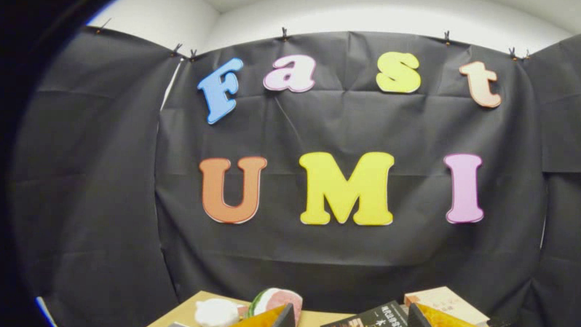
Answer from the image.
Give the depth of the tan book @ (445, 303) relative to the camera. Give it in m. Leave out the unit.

0.430

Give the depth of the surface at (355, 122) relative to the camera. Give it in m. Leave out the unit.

0.902

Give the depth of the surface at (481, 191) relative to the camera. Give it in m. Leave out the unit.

0.678

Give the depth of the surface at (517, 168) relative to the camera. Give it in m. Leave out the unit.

0.628

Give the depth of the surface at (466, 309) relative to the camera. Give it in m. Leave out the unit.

0.363

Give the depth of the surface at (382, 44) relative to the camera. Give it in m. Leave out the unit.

0.957

